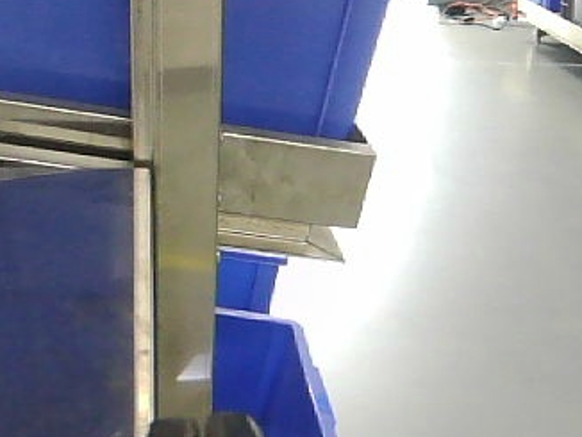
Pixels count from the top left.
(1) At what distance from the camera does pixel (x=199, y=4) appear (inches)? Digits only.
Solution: 23.7
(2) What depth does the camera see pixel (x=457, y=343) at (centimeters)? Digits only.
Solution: 198.9
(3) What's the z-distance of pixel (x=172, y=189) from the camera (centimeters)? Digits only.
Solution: 65.5
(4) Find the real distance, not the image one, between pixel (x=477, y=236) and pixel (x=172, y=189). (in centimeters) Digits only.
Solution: 195.4
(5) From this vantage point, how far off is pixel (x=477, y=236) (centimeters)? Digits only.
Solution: 251.3
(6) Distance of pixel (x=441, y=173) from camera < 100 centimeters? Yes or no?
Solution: no
